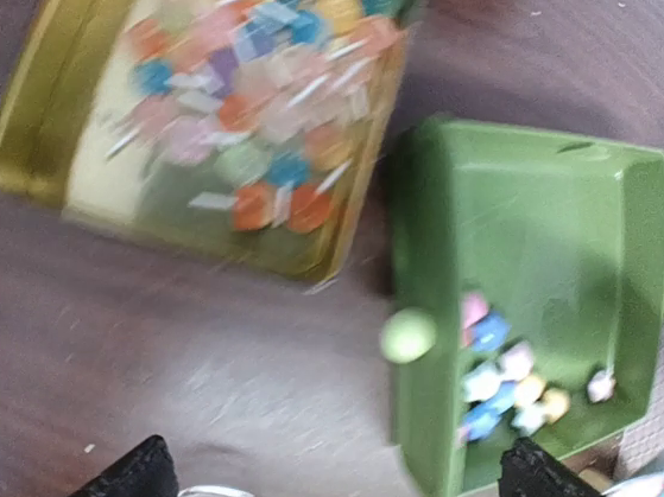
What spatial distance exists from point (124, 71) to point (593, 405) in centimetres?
38.3

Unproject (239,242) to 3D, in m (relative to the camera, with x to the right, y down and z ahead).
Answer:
(-0.047, -0.003, 0.198)

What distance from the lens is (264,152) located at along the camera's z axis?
19.3 centimetres

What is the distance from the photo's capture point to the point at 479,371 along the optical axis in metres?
0.222

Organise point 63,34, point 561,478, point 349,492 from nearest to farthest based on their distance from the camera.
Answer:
point 561,478, point 63,34, point 349,492

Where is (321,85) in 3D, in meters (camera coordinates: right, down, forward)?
(-0.006, -0.084, 0.194)

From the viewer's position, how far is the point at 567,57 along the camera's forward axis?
236 mm

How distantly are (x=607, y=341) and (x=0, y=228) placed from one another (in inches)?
16.61

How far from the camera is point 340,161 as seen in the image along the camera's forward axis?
200mm

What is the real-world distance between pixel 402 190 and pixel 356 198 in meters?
0.038

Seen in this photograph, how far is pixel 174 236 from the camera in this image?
19.2cm

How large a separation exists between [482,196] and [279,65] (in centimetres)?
13.6

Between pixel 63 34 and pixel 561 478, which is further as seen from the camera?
pixel 63 34

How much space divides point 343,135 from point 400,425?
0.165 metres

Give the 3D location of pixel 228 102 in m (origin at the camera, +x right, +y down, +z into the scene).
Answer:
(-0.052, -0.073, 0.187)

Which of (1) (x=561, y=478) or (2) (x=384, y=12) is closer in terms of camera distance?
(1) (x=561, y=478)

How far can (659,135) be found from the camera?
0.261m

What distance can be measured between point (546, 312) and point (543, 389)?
5.8 centimetres

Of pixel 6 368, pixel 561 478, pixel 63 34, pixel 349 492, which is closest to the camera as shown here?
pixel 561 478

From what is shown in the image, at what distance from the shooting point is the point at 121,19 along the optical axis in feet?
0.578

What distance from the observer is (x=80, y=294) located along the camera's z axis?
187 millimetres

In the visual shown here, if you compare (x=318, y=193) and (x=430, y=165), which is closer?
(x=430, y=165)

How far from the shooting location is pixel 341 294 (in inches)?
8.45
